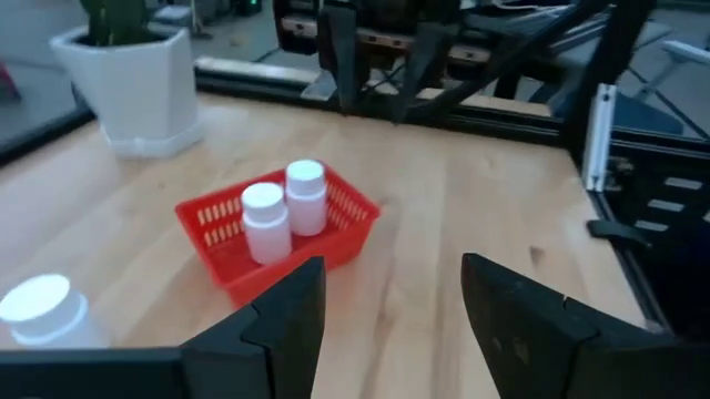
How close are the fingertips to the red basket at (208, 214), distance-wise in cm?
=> 27.2
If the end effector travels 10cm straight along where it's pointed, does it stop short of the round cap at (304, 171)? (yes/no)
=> yes
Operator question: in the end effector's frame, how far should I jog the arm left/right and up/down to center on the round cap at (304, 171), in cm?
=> left 6.2, down 3.3
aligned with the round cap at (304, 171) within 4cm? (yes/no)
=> no
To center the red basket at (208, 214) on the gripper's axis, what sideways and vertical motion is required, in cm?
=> left 15.2, down 6.9
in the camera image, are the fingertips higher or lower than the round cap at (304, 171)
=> lower
